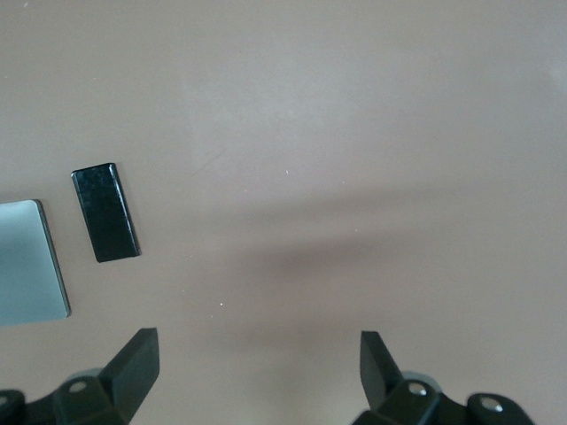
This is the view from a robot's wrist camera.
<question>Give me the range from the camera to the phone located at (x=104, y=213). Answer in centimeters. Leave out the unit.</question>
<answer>55.9</answer>
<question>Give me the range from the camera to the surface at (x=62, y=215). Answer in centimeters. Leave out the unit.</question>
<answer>56.8</answer>
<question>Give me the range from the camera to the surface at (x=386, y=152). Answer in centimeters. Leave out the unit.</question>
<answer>52.8</answer>
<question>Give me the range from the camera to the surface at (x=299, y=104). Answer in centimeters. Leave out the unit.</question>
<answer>52.0</answer>
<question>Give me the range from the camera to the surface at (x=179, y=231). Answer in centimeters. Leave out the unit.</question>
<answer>56.4</answer>
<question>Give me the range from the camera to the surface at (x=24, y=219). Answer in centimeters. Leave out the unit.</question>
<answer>56.0</answer>
